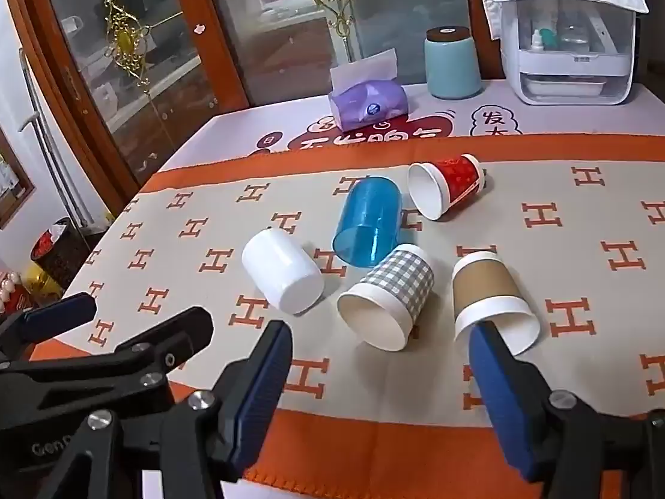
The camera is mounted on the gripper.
Of the teal canister seen at (450, 59) and the blue plastic cup seen at (370, 220), which one is farther from the camera?
a. the blue plastic cup
b. the teal canister
=> b
Can you estimate how wide the red paper cup seen at (437, 184) actually is? Report lengths in inches. Roughly is fine.
=> 2 inches
For a two-finger grasp, how wide is the blue plastic cup seen at (370, 220)?
a. 4 inches
b. 2 inches
c. 3 inches
=> c
Tell me how long the blue plastic cup seen at (370, 220) is, end to end.
a. 6 inches
b. 4 inches
=> b
Need the red paper cup seen at (437, 184)'s length.
a. 4 inches
b. 2 inches
=> a
